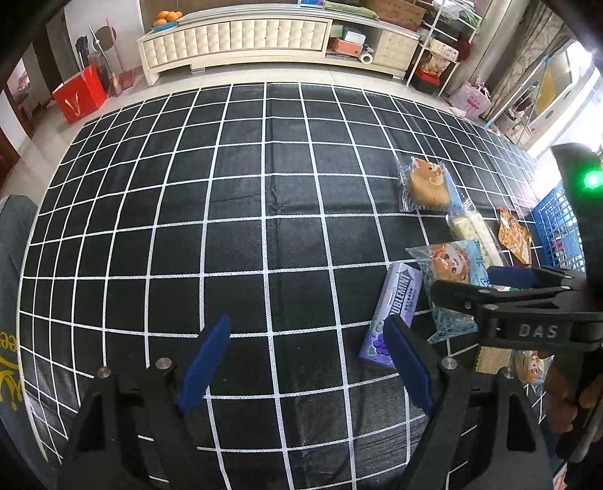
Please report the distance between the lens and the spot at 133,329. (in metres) ~0.142 m.
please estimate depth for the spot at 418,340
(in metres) ~0.085 m.
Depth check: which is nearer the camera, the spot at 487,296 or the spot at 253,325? The spot at 487,296.
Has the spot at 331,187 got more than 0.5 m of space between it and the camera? No.
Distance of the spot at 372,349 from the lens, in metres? ~0.144 m.
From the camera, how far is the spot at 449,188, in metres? ~0.204 m.
